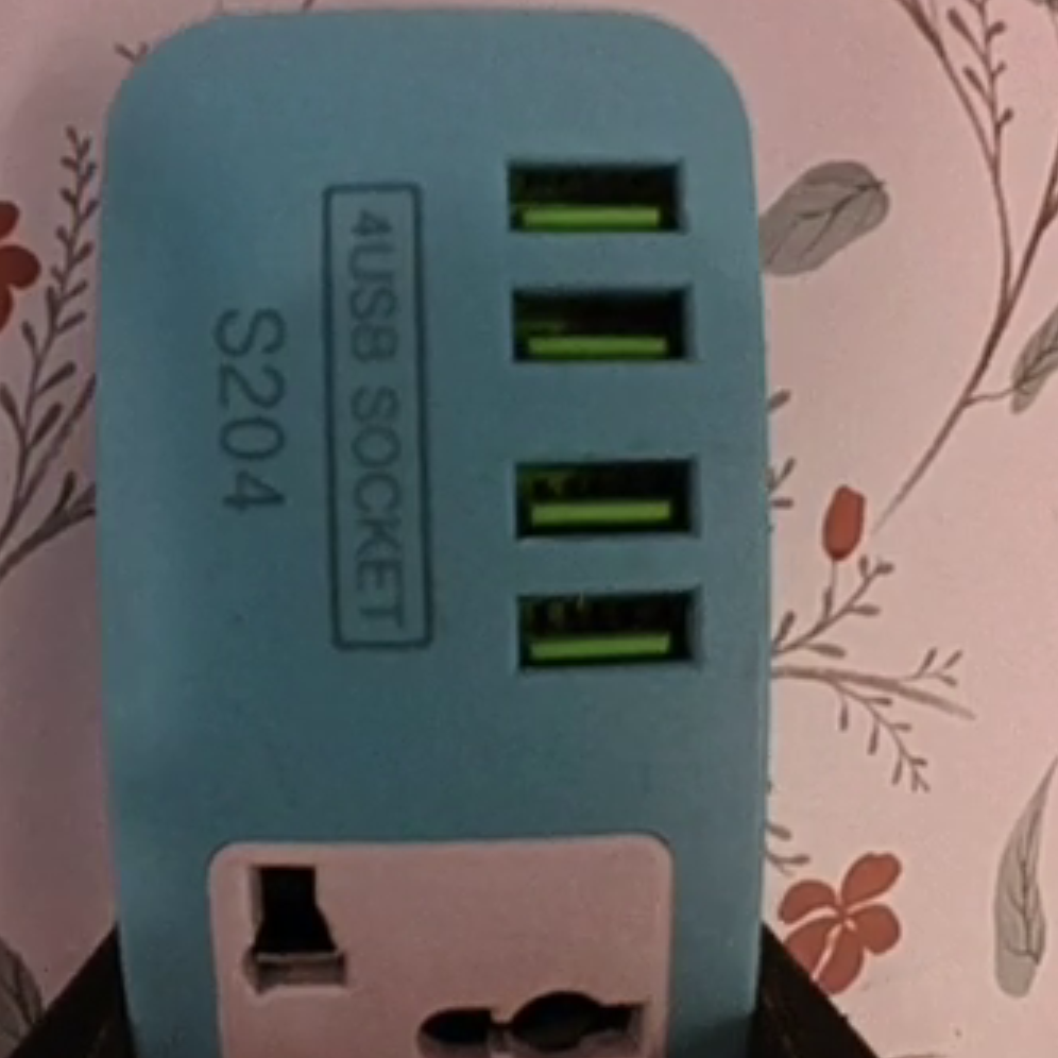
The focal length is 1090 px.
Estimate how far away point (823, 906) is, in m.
0.113
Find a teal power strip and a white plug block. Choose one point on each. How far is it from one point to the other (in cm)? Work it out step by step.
Teal power strip: pixel (434, 562), depth ≈ 7.4 cm
White plug block: pixel (441, 1011), depth ≈ 7.5 cm
Gap in the image plane ≈ 3.5 cm
Depth gap = 7.5 - 7.4 = 0.1 cm
Distance = sqrt(gap in the image plane^2 + depth gap^2) = sqrt(3.5^2 + 0.1^2) = 3.5 cm
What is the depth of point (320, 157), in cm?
7.5
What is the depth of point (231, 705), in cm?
7.3
